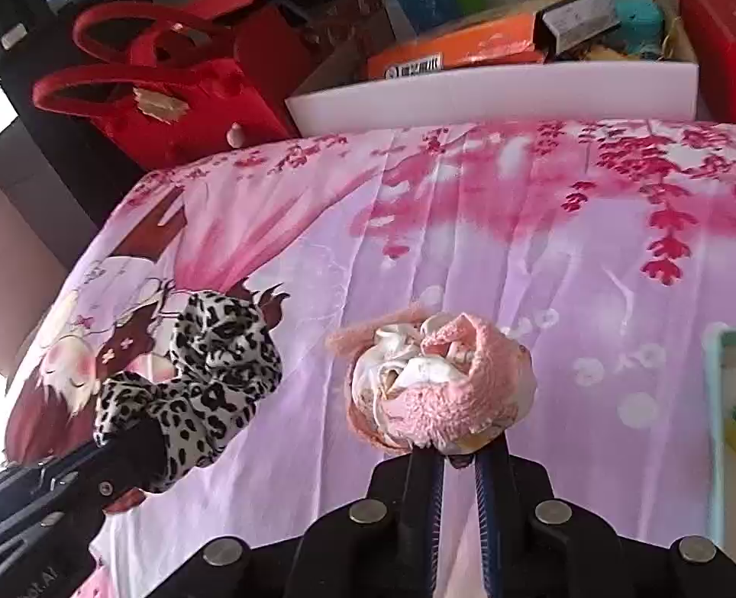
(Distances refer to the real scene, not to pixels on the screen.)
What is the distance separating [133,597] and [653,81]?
0.525m

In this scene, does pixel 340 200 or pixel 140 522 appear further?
pixel 340 200

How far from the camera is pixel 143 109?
0.488 m

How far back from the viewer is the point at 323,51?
530 millimetres

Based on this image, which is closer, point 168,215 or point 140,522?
point 140,522

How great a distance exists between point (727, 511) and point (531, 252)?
7.16 inches

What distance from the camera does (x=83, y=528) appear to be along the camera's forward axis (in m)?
0.109

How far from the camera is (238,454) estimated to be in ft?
0.820

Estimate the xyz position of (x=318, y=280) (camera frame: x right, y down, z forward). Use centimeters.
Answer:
(-3.3, -1.2, 31.6)

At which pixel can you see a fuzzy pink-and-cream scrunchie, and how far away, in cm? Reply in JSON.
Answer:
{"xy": [437, 389], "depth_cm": 10.2}

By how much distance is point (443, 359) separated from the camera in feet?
0.362

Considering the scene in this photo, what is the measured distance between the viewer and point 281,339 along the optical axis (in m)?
0.293

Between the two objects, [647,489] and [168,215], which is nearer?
[647,489]

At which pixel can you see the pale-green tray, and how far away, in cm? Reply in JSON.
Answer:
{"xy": [716, 408], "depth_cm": 14.2}

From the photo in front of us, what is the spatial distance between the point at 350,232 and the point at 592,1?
335 mm

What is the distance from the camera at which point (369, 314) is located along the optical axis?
280mm

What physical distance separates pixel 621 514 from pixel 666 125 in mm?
301

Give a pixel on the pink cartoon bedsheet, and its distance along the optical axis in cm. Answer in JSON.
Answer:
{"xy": [598, 255], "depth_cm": 24.7}

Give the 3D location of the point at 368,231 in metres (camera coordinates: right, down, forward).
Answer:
(0.000, -0.047, 0.329)

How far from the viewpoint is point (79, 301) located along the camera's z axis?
0.395 m
